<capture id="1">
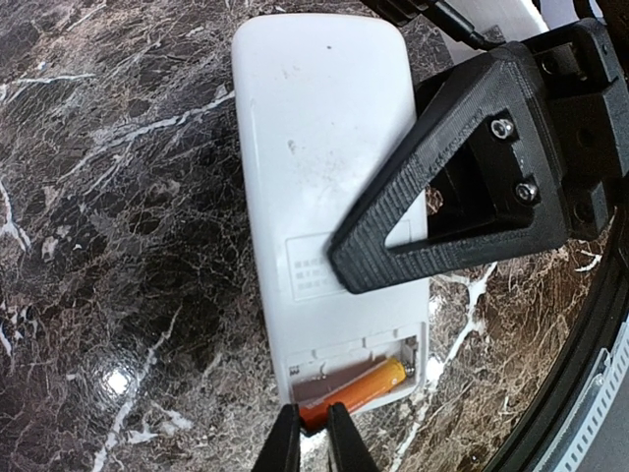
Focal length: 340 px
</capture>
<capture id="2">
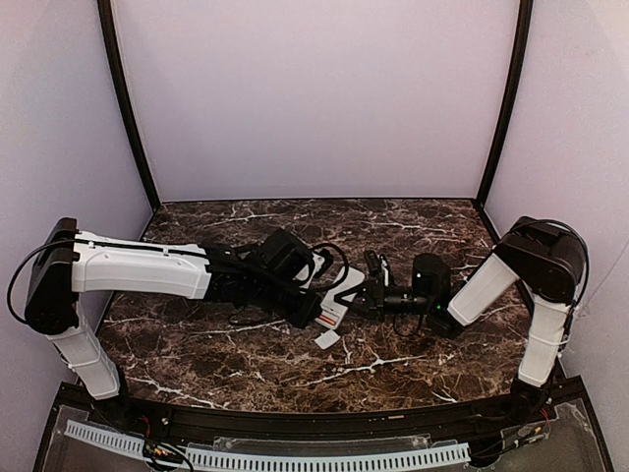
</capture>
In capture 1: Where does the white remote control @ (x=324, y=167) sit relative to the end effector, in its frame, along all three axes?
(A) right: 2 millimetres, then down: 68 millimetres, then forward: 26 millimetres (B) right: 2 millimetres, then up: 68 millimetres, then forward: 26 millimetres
B
